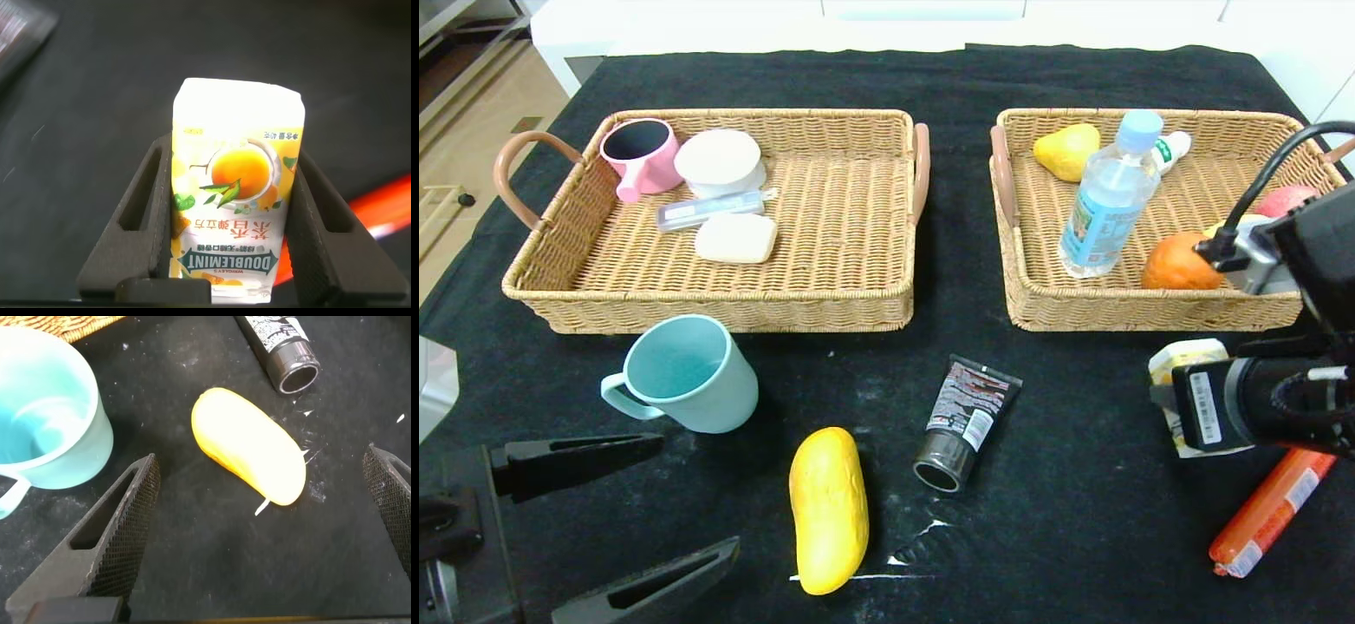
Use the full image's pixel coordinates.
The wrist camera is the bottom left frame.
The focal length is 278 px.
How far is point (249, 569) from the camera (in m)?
0.243
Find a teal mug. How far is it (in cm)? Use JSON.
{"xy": [29, 418], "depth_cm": 21.0}
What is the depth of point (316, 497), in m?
0.278
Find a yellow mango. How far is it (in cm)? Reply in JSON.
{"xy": [248, 456], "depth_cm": 22.3}
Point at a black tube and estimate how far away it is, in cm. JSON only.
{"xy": [280, 350], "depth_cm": 26.3}
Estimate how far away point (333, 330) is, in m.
0.339
